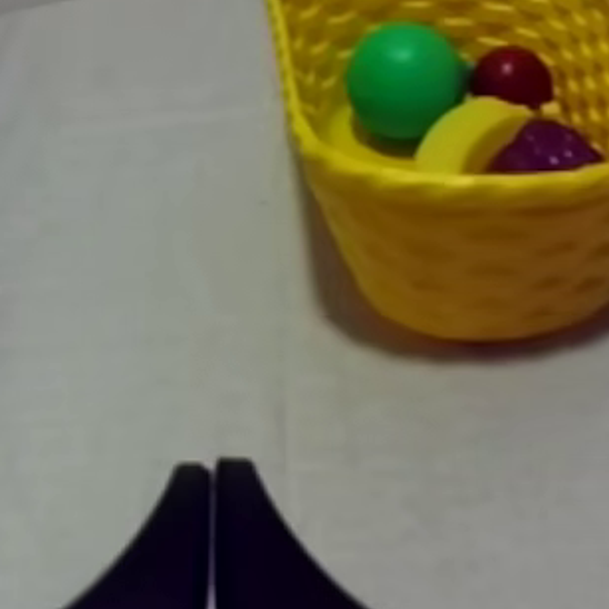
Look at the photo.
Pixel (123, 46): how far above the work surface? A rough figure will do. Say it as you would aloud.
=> zero centimetres
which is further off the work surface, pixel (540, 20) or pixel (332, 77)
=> pixel (540, 20)
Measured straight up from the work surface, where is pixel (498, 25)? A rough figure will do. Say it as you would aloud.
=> five centimetres
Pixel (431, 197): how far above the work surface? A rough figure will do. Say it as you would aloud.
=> ten centimetres
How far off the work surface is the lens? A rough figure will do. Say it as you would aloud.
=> twenty-seven centimetres
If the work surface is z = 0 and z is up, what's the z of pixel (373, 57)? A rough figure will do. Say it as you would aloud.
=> five centimetres
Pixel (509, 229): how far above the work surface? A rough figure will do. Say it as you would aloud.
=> eight centimetres
